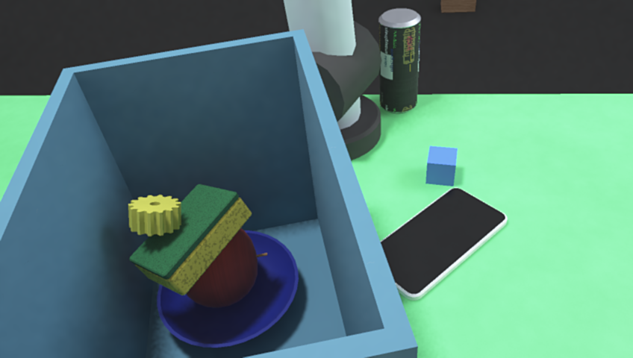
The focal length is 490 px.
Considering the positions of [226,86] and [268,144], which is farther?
[268,144]

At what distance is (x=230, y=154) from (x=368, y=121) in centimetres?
22.1

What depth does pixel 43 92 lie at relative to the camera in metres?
2.472

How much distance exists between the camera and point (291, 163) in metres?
0.492

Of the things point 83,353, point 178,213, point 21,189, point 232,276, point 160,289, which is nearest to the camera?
point 21,189

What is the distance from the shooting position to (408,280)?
0.470 meters

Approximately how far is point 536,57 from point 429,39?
1.703ft

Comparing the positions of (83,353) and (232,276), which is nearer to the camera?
(83,353)

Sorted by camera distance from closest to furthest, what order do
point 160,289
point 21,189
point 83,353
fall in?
point 21,189
point 83,353
point 160,289

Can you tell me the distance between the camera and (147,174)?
471mm

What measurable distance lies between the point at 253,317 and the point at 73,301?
17.3cm

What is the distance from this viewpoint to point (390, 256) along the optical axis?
494 mm

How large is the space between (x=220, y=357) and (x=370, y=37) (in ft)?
1.318

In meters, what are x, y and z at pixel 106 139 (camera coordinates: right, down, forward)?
(-0.188, -0.036, 0.439)

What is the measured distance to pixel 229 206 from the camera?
39.9 cm

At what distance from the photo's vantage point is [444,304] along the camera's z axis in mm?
456

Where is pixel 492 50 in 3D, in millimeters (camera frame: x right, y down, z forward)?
(843, -618, 2355)

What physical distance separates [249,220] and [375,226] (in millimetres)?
138

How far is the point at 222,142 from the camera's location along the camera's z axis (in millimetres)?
462

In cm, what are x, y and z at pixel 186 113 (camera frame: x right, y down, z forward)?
(-11.6, -5.8, 43.6)

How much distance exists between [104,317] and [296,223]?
0.758 ft

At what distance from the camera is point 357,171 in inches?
23.98

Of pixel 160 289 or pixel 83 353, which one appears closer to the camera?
pixel 83 353
